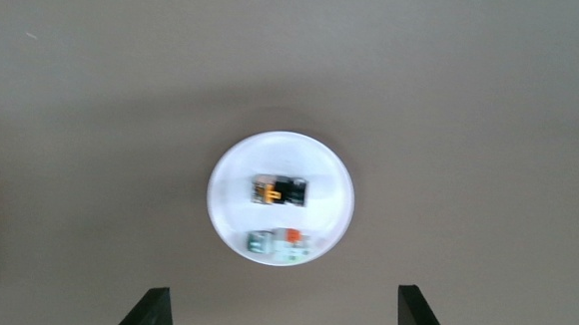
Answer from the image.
Question: Please say distance from gripper finger tip until the small white plate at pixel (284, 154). No need to be exact.
Answer: 13 inches

